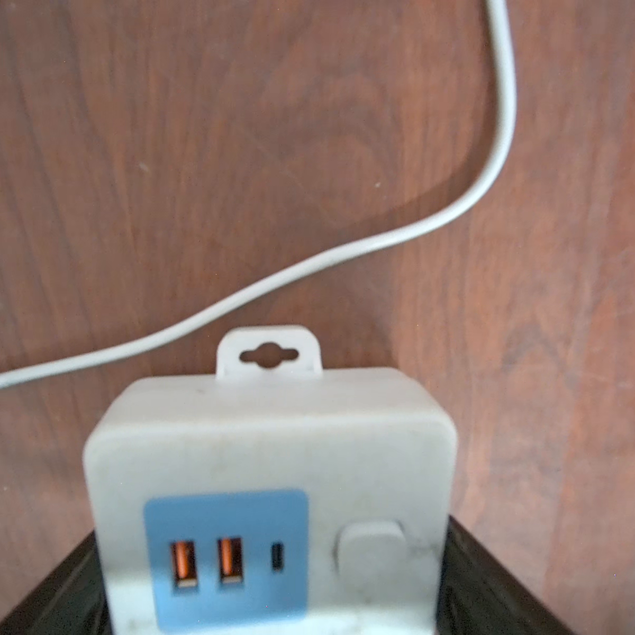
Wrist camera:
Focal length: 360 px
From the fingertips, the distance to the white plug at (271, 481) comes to 3.7 cm.
